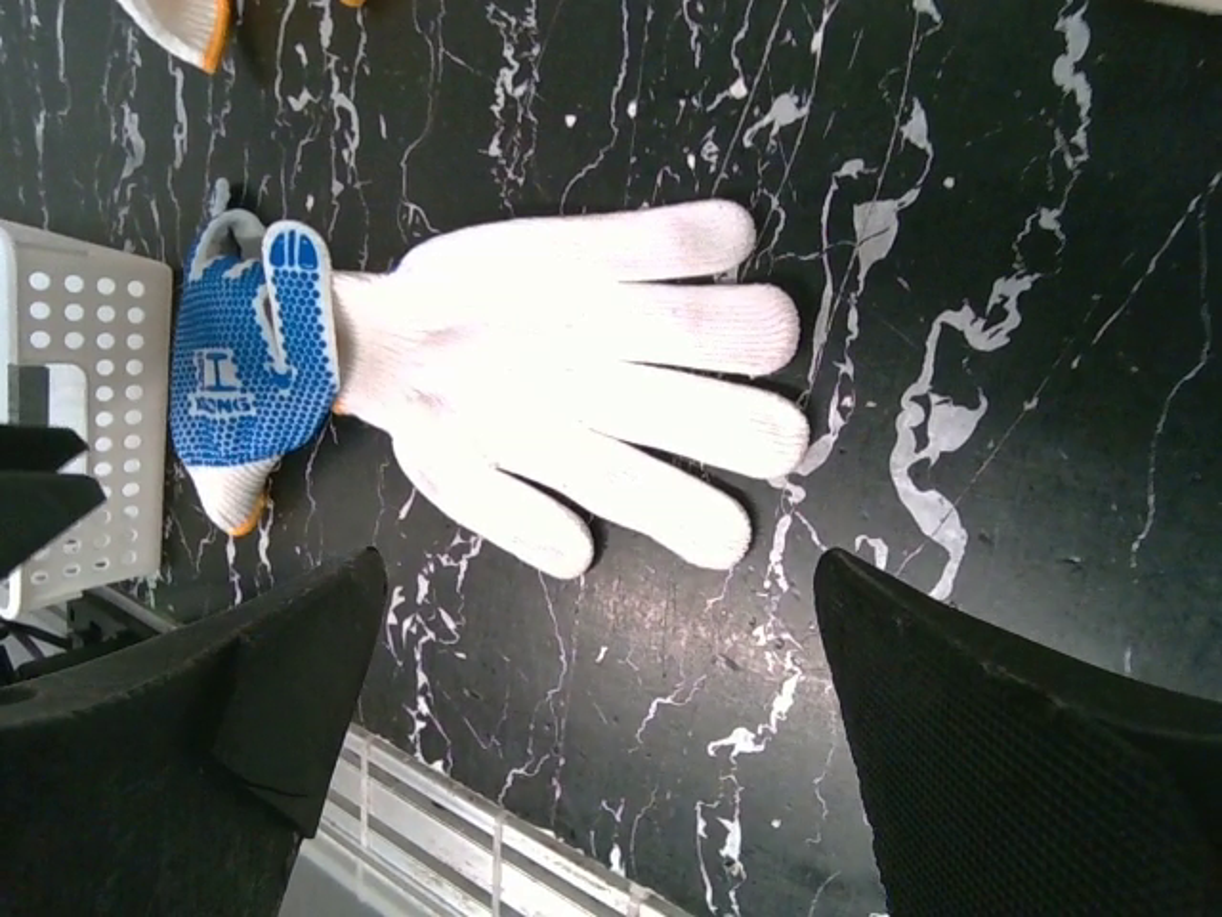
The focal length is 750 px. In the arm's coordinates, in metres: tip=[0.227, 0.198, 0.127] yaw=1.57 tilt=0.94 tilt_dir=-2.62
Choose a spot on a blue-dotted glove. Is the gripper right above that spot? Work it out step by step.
Blue-dotted glove: pixel (256, 363)
Where the gripper would land: (801, 502)
Error right in the picture: about -0.237 m
Error up in the picture: about 0.048 m
Picture right, in the arm's axes = (cos(yaw), sin(yaw)) = (cos(1.57), sin(1.57)) = (0.001, 1.000)
Picture up, in the arm's axes = (-sin(yaw), cos(yaw)) = (-1.000, 0.001)
Move = error right * picture right + error up * picture up = -0.237 * (0.001, 1.000) + 0.048 * (-1.000, 0.001) = (-0.048, -0.237) m
Target = tip + move = (0.227, 0.198) + (-0.048, -0.237) = (0.179, -0.039) m
Distance to move = sqrt((-0.048)^2 + (-0.237)^2) = 0.242 m
Lined up (within 0.02 m)? 0.242 >= 0.02, so no
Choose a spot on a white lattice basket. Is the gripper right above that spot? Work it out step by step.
White lattice basket: pixel (86, 306)
Where the gripper would land: (801, 502)
Error right in the picture: about -0.369 m
Error up in the picture: about 0.081 m
Picture right, in the arm's axes = (cos(yaw), sin(yaw)) = (cos(1.57), sin(1.57)) = (0.001, 1.000)
Picture up, in the arm's axes = (-sin(yaw), cos(yaw)) = (-1.000, 0.001)
Move = error right * picture right + error up * picture up = -0.369 * (0.001, 1.000) + 0.081 * (-1.000, 0.001) = (-0.081, -0.369) m
Target = tip + move = (0.227, 0.198) + (-0.081, -0.369) = (0.146, -0.171) m
Distance to move = sqrt((-0.081)^2 + (-0.369)^2) = 0.378 m
Lined up (within 0.02 m)? 0.378 >= 0.02, so no
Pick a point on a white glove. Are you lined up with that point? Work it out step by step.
White glove: pixel (506, 354)
Where the gripper would land: (801, 502)
Error right in the picture: about -0.117 m
Error up in the picture: about 0.050 m
Picture right, in the arm's axes = (cos(yaw), sin(yaw)) = (cos(1.57), sin(1.57)) = (0.001, 1.000)
Picture up, in the arm's axes = (-sin(yaw), cos(yaw)) = (-1.000, 0.001)
Move = error right * picture right + error up * picture up = -0.117 * (0.001, 1.000) + 0.050 * (-1.000, 0.001) = (-0.050, -0.117) m
Target = tip + move = (0.227, 0.198) + (-0.050, -0.117) = (0.177, 0.081) m
Distance to move = sqrt((-0.050)^2 + (-0.117)^2) = 0.127 m
Lined up (within 0.02 m)? 0.127 >= 0.02, so no
